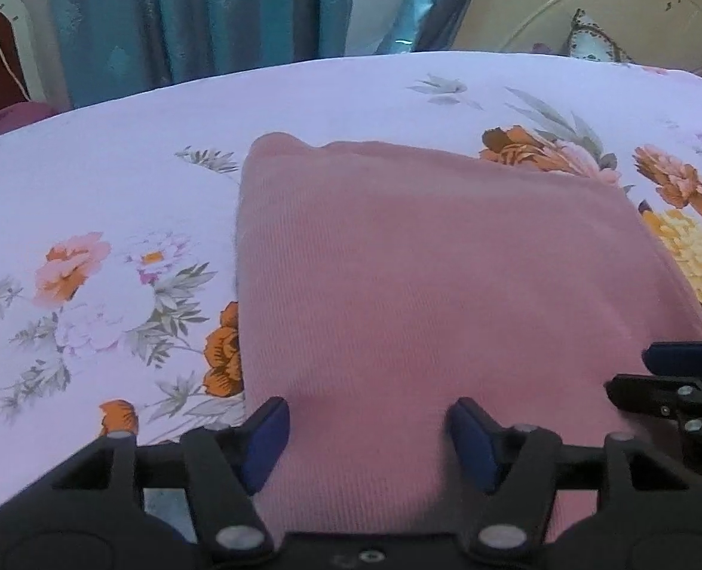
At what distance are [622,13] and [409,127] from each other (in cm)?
148.6

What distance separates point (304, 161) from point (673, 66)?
75.19 inches

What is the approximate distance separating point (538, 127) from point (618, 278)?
21.9 cm

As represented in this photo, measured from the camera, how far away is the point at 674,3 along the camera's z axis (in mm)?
1115

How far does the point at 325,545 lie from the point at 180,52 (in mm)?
1333

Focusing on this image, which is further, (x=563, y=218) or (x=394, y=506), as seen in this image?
(x=563, y=218)

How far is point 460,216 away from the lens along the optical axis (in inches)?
9.11

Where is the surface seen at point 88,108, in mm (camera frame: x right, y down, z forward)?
(-297, -201, 412)

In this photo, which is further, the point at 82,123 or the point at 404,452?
the point at 82,123

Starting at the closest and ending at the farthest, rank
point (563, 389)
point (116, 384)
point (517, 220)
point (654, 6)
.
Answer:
point (563, 389) < point (116, 384) < point (517, 220) < point (654, 6)

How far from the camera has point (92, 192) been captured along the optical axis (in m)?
0.30

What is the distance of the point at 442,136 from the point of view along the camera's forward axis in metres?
0.35

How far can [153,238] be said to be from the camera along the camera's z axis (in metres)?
0.27

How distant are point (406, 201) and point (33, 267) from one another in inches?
9.87

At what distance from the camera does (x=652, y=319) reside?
20.2 centimetres

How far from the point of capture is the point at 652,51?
126.8cm

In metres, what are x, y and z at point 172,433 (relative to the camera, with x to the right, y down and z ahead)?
(-0.080, 0.065, 0.180)

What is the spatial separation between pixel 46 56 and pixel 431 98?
1287 millimetres

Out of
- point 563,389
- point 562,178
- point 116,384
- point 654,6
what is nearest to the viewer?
point 563,389

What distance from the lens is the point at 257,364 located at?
6.64 inches

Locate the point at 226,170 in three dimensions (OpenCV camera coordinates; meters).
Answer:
(-0.092, -0.085, 0.314)

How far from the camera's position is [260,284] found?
191 millimetres
